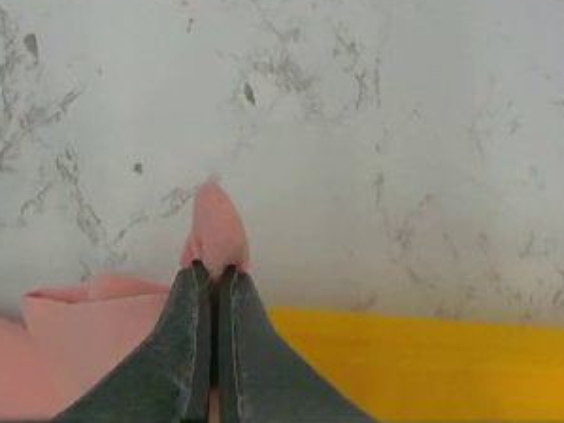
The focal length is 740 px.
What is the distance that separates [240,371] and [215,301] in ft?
0.115

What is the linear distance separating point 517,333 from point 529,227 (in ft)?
0.344

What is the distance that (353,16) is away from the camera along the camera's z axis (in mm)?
463

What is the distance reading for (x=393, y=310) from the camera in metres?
0.422

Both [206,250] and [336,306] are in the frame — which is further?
[336,306]

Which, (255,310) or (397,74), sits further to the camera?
(397,74)

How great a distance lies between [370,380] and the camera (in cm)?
40.5

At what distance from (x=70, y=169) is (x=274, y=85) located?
0.129 meters

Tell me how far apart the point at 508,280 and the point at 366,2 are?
0.626 feet

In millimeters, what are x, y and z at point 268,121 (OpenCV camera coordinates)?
(-8, -53, 432)

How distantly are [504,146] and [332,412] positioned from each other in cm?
41.2

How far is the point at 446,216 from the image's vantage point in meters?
0.444

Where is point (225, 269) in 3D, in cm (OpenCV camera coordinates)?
(-1.1, 1.1, 14.2)

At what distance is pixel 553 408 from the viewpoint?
42.8 centimetres

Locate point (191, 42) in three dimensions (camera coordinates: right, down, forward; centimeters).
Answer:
(-5.4, -10.0, 43.2)

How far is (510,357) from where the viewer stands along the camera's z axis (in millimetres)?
409

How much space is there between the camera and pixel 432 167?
450mm

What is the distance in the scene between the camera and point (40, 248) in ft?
1.255

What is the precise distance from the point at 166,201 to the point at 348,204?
0.343ft

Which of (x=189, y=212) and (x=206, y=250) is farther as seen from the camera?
(x=189, y=212)

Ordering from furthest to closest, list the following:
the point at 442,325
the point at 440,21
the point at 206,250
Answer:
the point at 440,21
the point at 442,325
the point at 206,250

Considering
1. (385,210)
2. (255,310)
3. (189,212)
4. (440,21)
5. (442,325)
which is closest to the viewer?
(255,310)

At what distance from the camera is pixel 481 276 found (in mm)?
440
